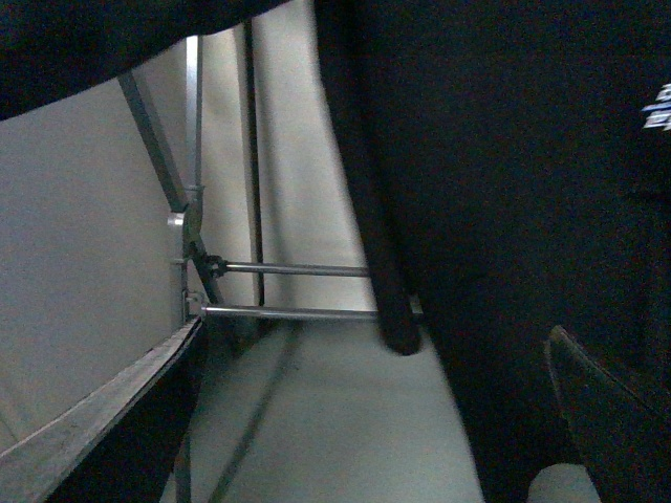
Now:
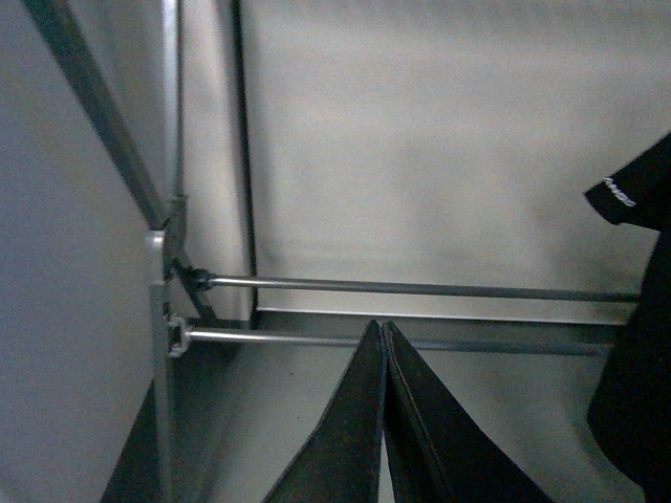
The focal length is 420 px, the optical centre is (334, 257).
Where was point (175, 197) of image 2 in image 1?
[194, 185]
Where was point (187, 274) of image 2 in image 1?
[202, 259]
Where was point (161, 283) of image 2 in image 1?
[180, 261]
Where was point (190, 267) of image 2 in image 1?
[205, 253]
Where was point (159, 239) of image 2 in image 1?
[180, 221]
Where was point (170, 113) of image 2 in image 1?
[191, 109]
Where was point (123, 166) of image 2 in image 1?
[153, 149]
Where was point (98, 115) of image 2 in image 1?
[136, 101]
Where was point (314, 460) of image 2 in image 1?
on the gripper
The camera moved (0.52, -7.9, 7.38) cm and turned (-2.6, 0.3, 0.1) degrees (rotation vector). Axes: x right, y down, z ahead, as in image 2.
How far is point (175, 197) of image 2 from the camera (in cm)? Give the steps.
Match in image 1: (194, 185)
Lens distortion: small
Without the rotation = (194, 185) rotated by (2.6, -0.3, -0.1) degrees = (190, 165)
Shift in y = 165 - 197 = -32 px
Pixels from centre = 165 - 257 = -92 px
Depth = (focal length * move down - pixels from centre * move ahead) / shift = (420 * (-7.9) - (-92) * 7.38) / (-32) = (-3318 - (-678.96)) / (-32) = -2639.04 / (-32) = 82.5 cm
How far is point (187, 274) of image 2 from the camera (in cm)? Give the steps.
Match in image 1: (202, 259)
Lens distortion: small
Without the rotation = (202, 259) rotated by (2.6, -0.3, -0.1) degrees = (199, 240)
Shift in y = 240 - 274 = -34 px
Pixels from centre = 240 - 257 = -17 px
Depth = (focal length * move down - pixels from centre * move ahead) / shift = (420 * (-7.9) - (-17) * 7.38) / (-34) = (-3318 - (-125.46)) / (-34) = -3192.54 / (-34) = 93.9 cm
